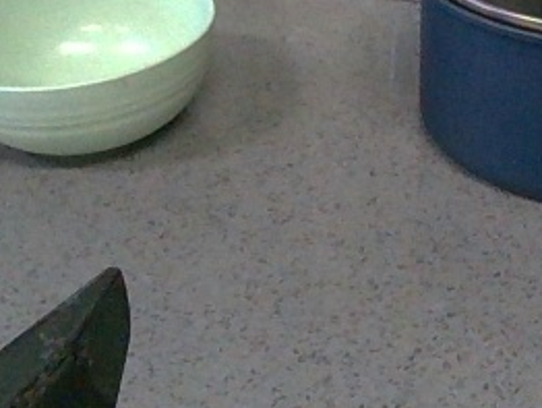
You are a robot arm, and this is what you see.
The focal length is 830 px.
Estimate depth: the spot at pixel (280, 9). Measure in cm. 53.4
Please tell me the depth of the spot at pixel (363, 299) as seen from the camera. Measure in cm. 31.8
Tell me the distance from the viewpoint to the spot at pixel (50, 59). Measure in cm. 45.6
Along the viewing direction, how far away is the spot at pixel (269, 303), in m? 0.321
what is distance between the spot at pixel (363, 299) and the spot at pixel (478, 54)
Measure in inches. 4.3
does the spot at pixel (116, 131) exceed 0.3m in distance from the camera yes
